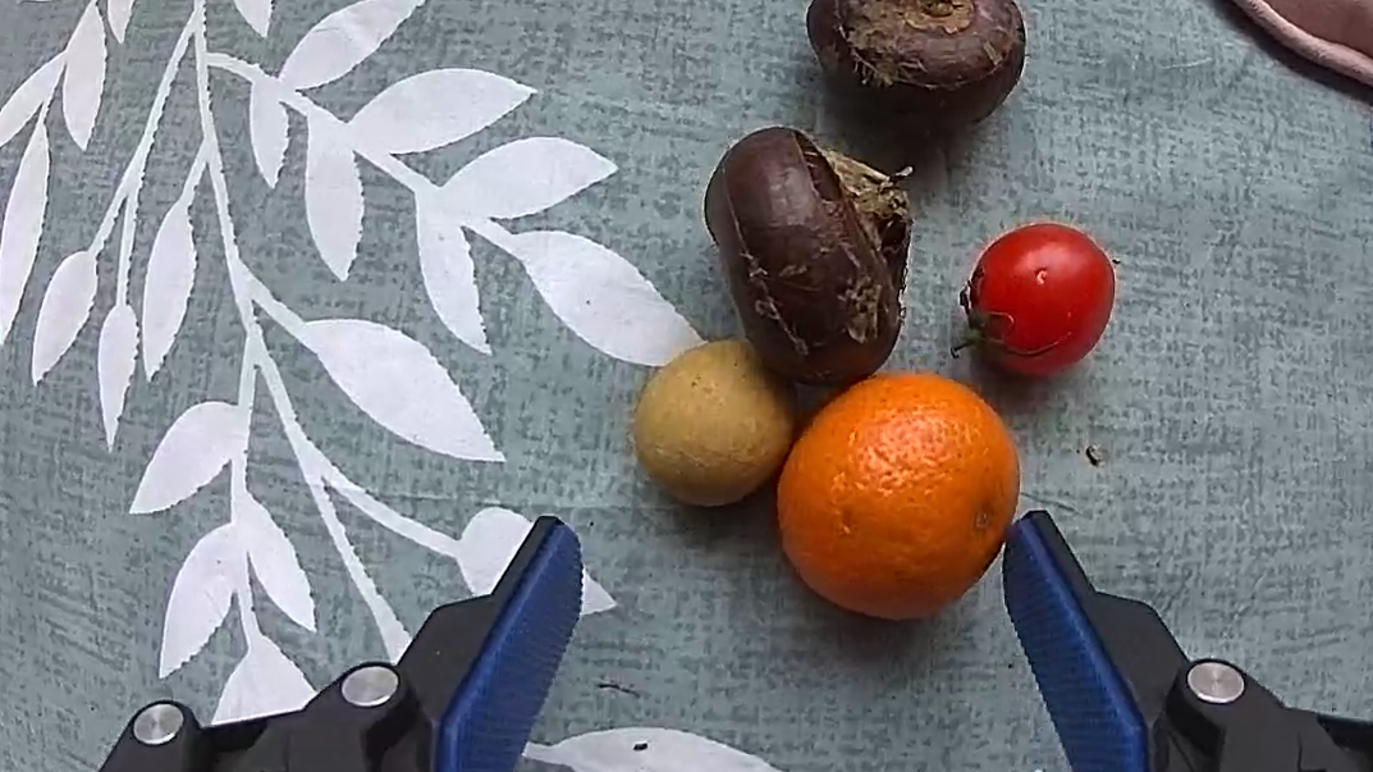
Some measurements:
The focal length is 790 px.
Which direction, left or right, should a viewer glance to move from the red tomato at (1038,301) over to the small yellow-green fruit at (718,423) in this picture?
left

Where should a text box go to avoid covering the red tomato at (1038,301), left or right?
left

